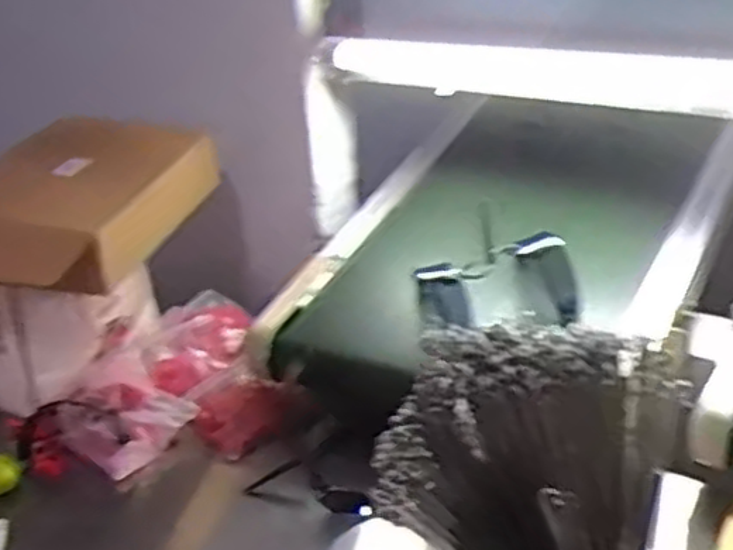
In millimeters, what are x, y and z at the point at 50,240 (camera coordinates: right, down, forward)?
(-385, -42, 1083)

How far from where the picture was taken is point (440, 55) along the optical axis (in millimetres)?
1326

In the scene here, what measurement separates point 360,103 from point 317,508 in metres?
0.611

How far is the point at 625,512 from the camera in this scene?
70.3cm

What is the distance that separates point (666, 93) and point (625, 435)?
110.9 cm

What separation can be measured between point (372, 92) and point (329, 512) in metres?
0.621

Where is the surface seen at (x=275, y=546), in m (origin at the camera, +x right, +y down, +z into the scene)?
(-0.104, 0.311, 1.028)

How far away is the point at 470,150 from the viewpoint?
4.673 ft

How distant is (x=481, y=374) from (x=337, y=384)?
1.496 feet

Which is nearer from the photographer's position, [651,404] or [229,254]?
[651,404]

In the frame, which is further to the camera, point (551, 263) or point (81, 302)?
point (81, 302)

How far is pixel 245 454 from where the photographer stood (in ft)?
3.815

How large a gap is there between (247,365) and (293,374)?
0.358 ft

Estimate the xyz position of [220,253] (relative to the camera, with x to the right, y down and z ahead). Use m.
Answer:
(-0.226, -0.034, 1.386)

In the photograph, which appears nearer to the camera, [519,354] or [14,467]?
[519,354]

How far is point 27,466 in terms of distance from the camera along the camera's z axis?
1148mm

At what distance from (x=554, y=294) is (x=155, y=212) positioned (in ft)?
1.864

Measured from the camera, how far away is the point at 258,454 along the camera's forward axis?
3.735 ft

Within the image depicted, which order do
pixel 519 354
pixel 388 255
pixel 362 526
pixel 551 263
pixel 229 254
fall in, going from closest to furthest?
pixel 519 354 < pixel 362 526 < pixel 551 263 < pixel 388 255 < pixel 229 254

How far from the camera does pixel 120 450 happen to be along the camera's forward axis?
112.9 cm

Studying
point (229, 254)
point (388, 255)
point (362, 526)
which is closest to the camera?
point (362, 526)

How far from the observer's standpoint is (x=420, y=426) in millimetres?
695

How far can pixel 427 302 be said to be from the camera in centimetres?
118.9
